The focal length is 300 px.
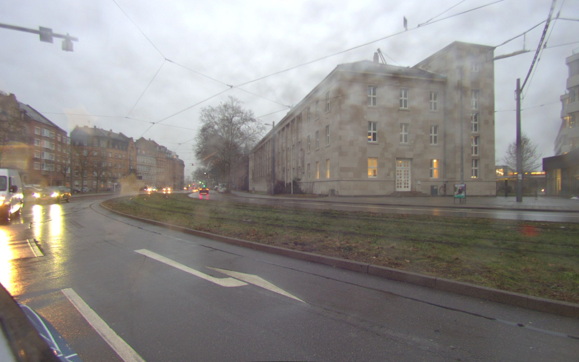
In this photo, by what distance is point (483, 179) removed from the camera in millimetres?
31068

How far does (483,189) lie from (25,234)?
35.9 m

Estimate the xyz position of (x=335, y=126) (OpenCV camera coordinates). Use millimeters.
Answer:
(5036, -5191, 29882)

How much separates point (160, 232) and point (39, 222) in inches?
313

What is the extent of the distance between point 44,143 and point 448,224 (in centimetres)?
8989

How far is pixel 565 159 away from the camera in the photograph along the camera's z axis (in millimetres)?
42093

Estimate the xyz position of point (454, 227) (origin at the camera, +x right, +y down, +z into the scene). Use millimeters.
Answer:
(5369, 1470, 9541)

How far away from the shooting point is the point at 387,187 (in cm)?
3013

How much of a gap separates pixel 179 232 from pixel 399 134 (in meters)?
26.9

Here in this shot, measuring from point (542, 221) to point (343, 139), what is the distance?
19.5 m

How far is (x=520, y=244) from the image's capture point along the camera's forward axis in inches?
254

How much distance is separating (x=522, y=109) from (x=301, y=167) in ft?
84.3

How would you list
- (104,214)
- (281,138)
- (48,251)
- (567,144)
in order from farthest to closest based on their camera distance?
(567,144), (281,138), (104,214), (48,251)

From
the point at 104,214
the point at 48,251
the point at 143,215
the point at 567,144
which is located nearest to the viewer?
the point at 48,251

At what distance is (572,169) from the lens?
133 feet

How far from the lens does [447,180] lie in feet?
103

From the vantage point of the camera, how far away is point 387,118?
99.7 feet

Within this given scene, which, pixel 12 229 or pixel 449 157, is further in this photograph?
pixel 449 157

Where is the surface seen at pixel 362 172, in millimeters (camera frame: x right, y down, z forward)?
(7669, -702, 29578)

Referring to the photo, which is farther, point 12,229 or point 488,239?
point 12,229

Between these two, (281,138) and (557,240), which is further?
(281,138)

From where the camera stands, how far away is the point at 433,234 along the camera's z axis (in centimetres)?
800

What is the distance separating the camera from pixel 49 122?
258 feet
